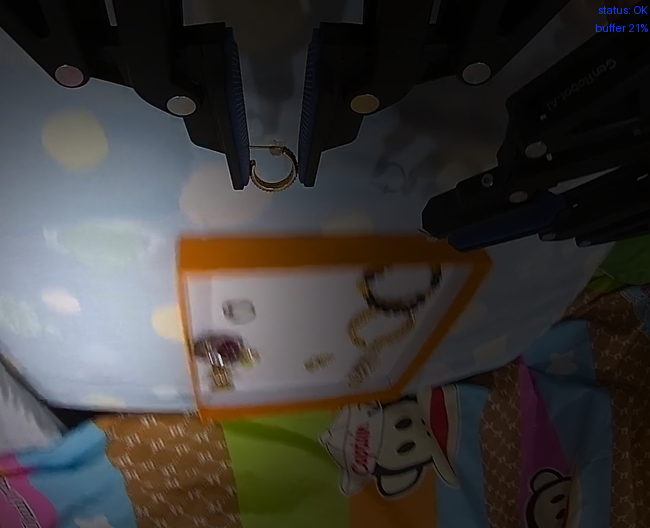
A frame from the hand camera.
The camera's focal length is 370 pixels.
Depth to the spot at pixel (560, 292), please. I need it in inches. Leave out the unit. 15.1
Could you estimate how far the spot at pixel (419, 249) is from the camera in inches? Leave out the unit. 9.1
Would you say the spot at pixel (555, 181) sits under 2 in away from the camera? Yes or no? no
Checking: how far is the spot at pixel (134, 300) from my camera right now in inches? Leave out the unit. 8.8
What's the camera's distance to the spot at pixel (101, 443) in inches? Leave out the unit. 12.7
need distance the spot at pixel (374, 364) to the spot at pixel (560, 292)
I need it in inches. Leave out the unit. 9.8
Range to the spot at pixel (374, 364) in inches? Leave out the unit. 14.1
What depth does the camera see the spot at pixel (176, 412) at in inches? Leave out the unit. 14.6
